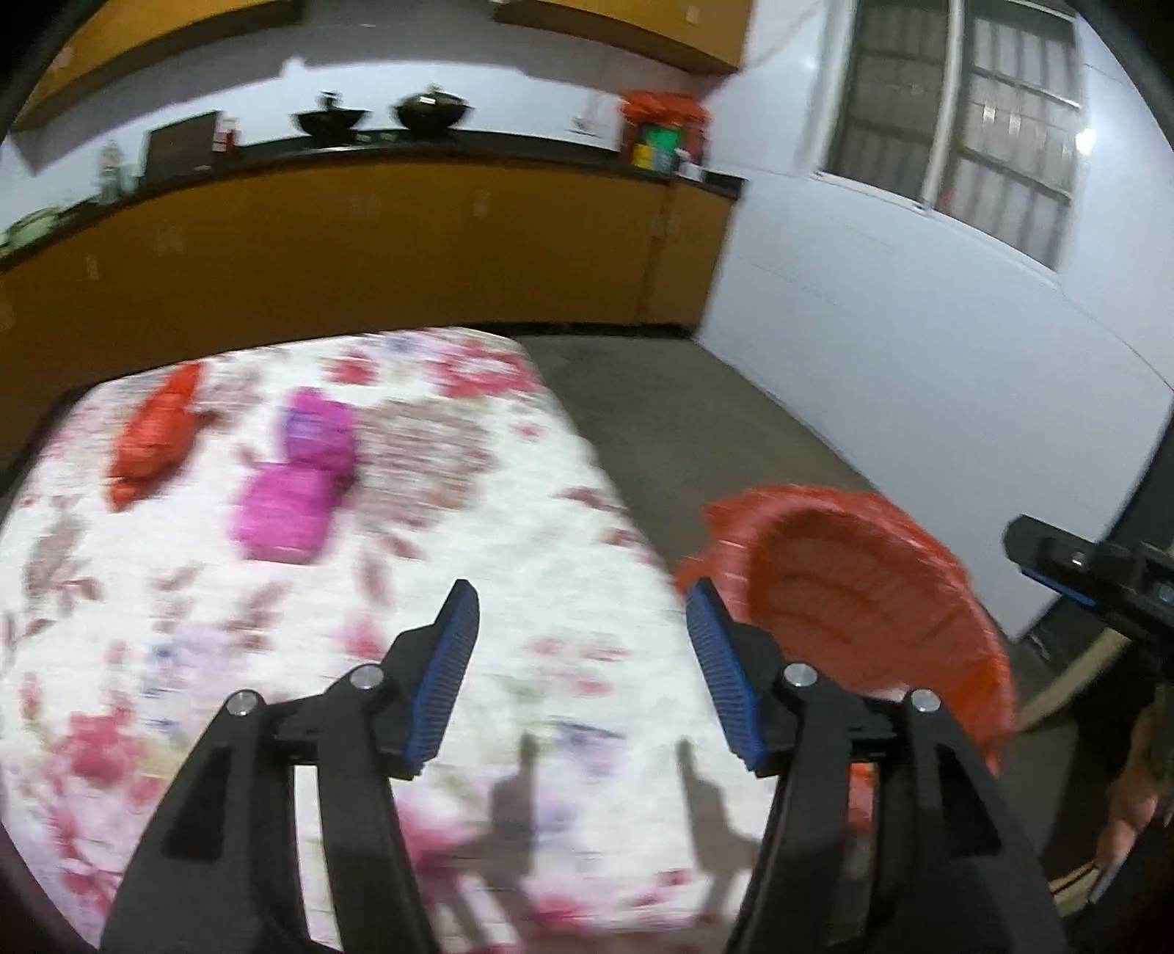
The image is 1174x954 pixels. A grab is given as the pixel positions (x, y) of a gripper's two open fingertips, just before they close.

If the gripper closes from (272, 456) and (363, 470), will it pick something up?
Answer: Yes

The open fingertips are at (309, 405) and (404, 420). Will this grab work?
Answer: No

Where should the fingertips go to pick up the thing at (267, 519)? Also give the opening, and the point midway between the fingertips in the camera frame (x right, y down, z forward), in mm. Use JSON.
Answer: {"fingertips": [[263, 459], [367, 478]], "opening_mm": 83, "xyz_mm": [-173, -7, 249]}

